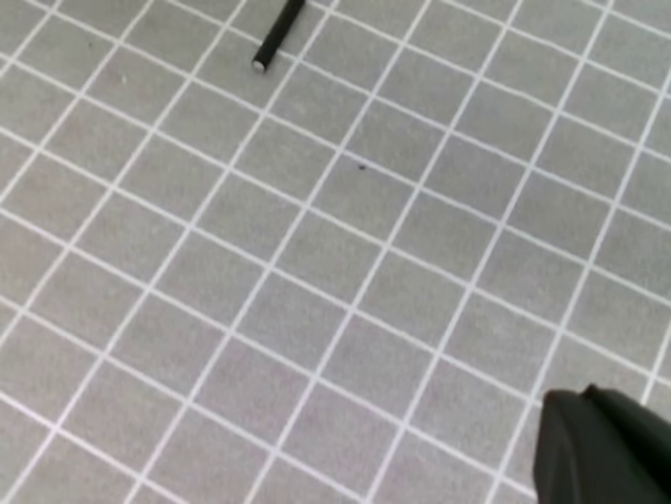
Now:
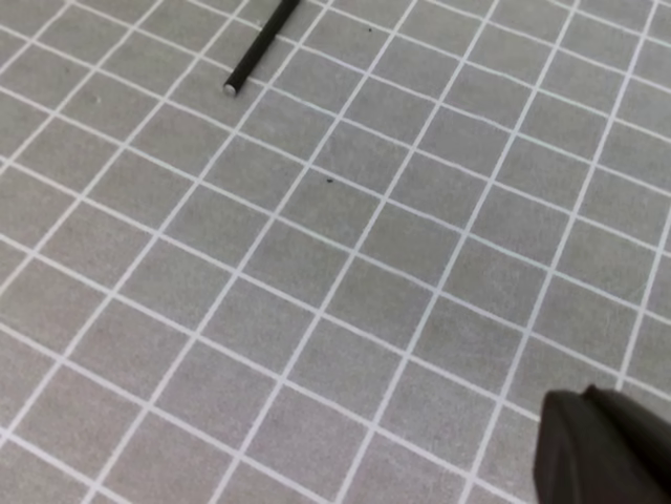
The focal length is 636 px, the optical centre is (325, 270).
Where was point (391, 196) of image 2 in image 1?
[425, 185]
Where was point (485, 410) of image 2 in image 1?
[515, 409]
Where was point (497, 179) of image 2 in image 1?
[536, 163]
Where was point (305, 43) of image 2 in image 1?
[337, 8]
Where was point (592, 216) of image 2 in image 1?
[633, 205]
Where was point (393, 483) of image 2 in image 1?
[422, 480]
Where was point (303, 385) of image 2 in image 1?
[336, 383]
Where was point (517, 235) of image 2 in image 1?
[554, 226]
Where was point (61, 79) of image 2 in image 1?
[84, 55]
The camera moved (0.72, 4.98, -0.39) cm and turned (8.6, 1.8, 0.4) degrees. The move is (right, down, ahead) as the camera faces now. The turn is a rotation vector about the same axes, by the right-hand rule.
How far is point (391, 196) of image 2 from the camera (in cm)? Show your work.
In image 1: (425, 185)
Lens distortion: small
Corrected for the turn = (425, 185) rotated by (-8.6, -1.8, -0.4) degrees = (404, 281)
Parallax in y = 281 − 196 = 85 px
Pixels from centre = 281 − 270 = 11 px
Depth = (focal length × move down − pixels from centre × move ahead) ÷ parallax = (636 × 4.98 − 11 × (-0.39)) ÷ 85 = (3167.28 − (-4.29)) ÷ 85 = 3171.57 ÷ 85 = 37.3 cm
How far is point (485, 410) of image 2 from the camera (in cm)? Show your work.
In image 1: (515, 409)
Lens distortion: small
Corrected for the turn = (515, 409) rotated by (-8.6, -1.8, -0.4) degrees = (503, 510)
Parallax in y = 510 − 410 = 100 px
Pixels from centre = 510 − 270 = 240 px
Depth = (focal length × move down − pixels from centre × move ahead) ÷ parallax = (636 × 4.98 − 240 × (-0.39)) ÷ 100 = (3167.28 − (-93.6)) ÷ 100 = 3260.88 ÷ 100 = 32.6 cm
